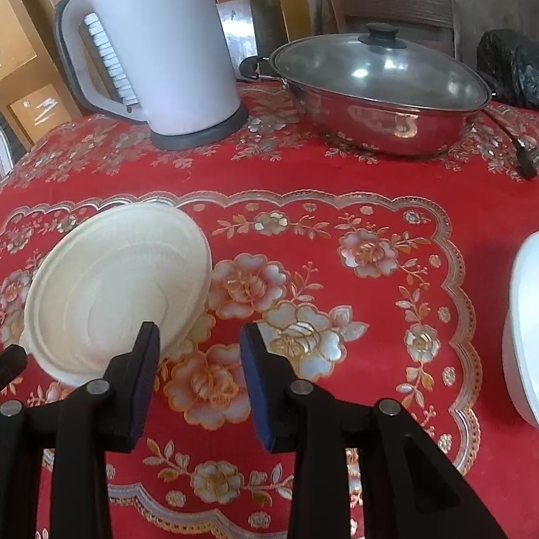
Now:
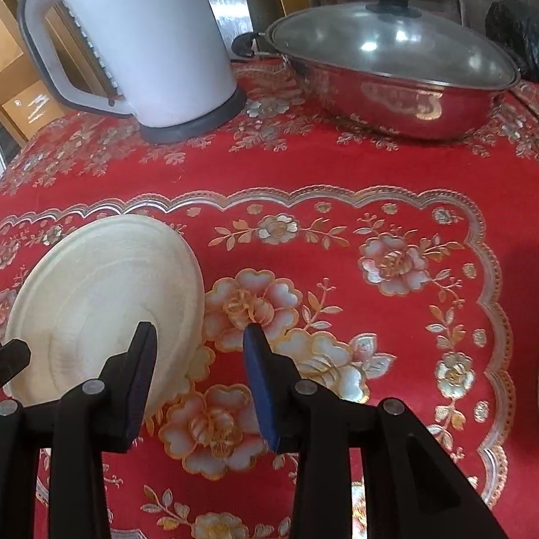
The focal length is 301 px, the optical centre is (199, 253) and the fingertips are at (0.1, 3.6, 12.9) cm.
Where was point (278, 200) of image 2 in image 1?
[272, 200]
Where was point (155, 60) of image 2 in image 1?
[172, 75]
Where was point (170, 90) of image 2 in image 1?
[182, 102]
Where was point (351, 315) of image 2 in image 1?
[331, 291]
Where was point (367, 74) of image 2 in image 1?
[353, 98]
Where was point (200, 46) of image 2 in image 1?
[212, 64]
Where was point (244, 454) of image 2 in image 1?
[240, 406]
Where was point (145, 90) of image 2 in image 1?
[160, 100]
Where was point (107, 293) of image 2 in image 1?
[122, 269]
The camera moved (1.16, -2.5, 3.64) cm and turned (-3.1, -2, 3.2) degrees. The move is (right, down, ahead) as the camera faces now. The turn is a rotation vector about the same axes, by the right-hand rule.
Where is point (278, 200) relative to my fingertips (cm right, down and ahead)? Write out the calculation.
In image 1: (272, 200)
Lens distortion: small
With the camera's turn undone = (272, 200) rotated by (3.1, 2, -3.2) degrees = (281, 178)
Parallax in y = 178 - 200 = -22 px
Pixels from centre = 178 - 253 = -75 px
Depth = (focal length * move down - pixels from centre * move ahead) / parallax = (301 * (-2.5) - (-75) * 3.64) / (-22) = (-752.5 - (-273)) / (-22) = -479.5 / (-22) = 21.8 cm
Right of the camera ≈ 5.9 cm
Down from the camera ≈ -4.0 cm
Offset = (right, down, depth) - fingertips = (5.9, -4.0, 21.8) - (0.1, 3.6, 12.9) = (5.8, -7.6, 8.9) cm
If I closed now, would that point be between the fingertips? no
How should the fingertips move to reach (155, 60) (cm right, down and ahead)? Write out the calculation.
In image 1: (172, 75)
Lens distortion: too large to triangulate
Depth ≈ 24.4 cm
Right of the camera ≈ -4.3 cm
Down from the camera ≈ -18.7 cm
Offset = (right, down, depth) - fingertips = (-4.3, -18.7, 24.4) - (0.1, 3.6, 12.9) = (-4.4, -22.3, 11.5) cm
If I closed now, would that point be between the fingertips? no
